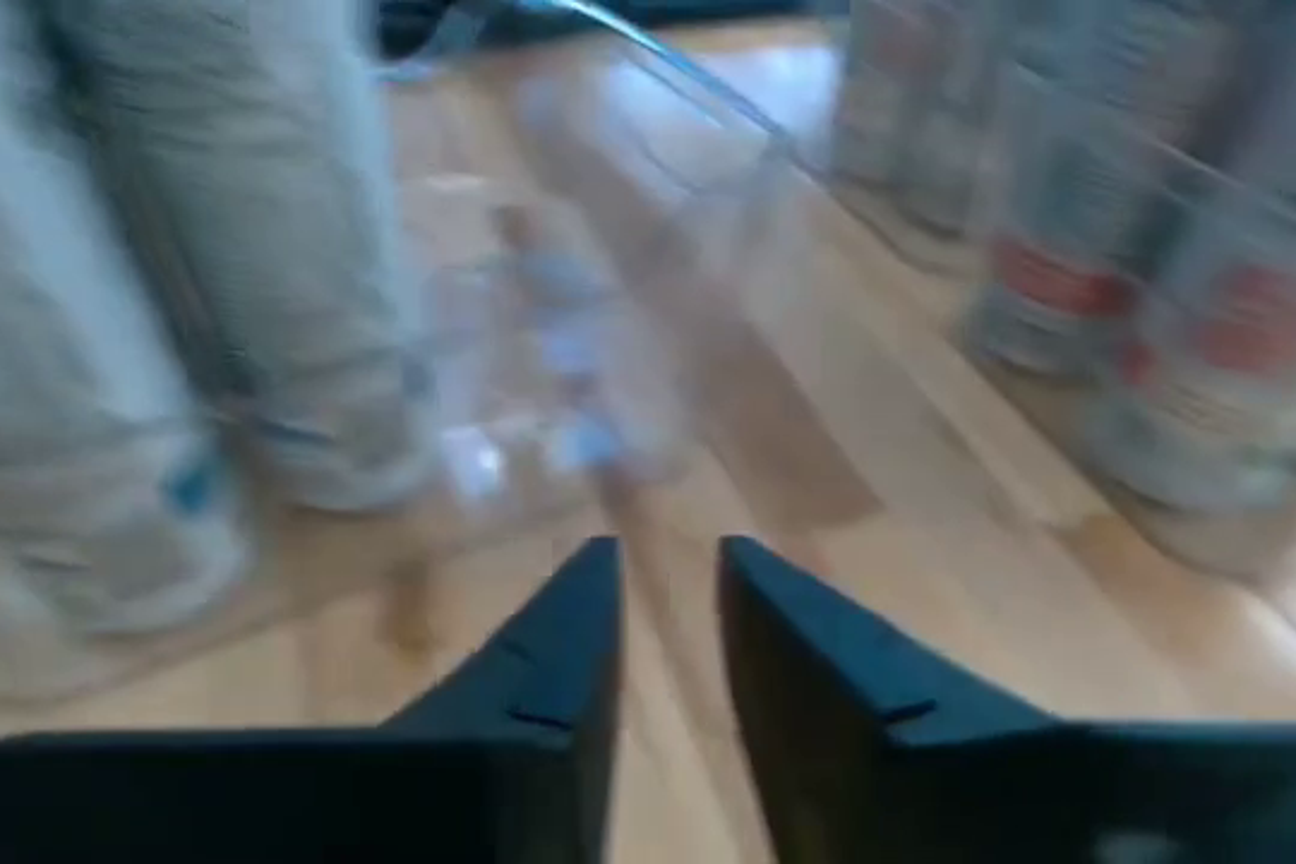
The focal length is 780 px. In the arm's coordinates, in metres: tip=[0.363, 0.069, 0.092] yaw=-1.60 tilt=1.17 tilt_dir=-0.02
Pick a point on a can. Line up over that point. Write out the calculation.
Can: at (1126, 99)
Where the gripper would land: (654, 835)
Offset right in the image ≈ 0.146 m
Offset up in the image ≈ 0.171 m
Image right, in the arm's axes = (cos(yaw), sin(yaw)) = (cos(-1.60), sin(-1.60)) = (-0.029, -1.000)
Image up, in the arm's axes = (-sin(yaw), cos(yaw)) = (1.000, -0.029)
Move = offset right · image right + offset up · image up = 0.146 · (-0.029, -1.000) + 0.171 · (1.000, -0.029) = (0.167, -0.151) m
Goal = tip + move = (0.363, 0.069) + (0.167, -0.151) = (0.530, -0.082) m
Distance to move = √(0.167² + (-0.151)²) = 0.225 m
Lined up before moving (within 0.02 m)? 0.225 ≥ 0.02, so no
